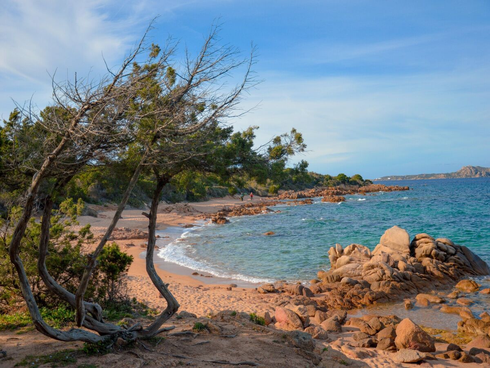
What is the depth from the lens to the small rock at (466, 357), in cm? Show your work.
Opposite edges: (458, 360), (474, 360)
True size parallel to the image plane ~ 37.8 cm
Size in the image = 474 - 458 = 16 px
Focal length ~ 360 px
Distance = focal length * true size / size in the image = 360 * 37.8 / 16 = 850.5 cm
